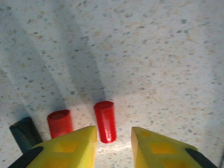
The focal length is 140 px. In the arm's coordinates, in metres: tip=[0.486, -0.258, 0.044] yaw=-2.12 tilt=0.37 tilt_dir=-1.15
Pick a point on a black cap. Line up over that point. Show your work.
Black cap: at (22, 134)
Where the gripper would land: (109, 124)
Gap right in the picture ≈ -0.063 m
Gap up in the picture ≈ -0.004 m
Picture right, in the arm's axes = (cos(yaw), sin(yaw)) = (cos(-2.12), sin(-2.12)) = (-0.522, -0.853)
Picture up, in the arm's axes = (-sin(yaw), cos(yaw)) = (0.853, -0.522)
Move = gap right * picture right + gap up * picture up = -0.063 * (-0.522, -0.853) + (-0.004) * (0.853, -0.522) = (0.029, 0.056) m
Target = tip + move = (0.486, -0.258) + (0.029, 0.056) = (0.515, -0.202) m
Length of the move = sqrt(0.029^2 + 0.056^2) = 0.063 m
Lined up already (within 0.02 m)? 0.063 >= 0.02, so no
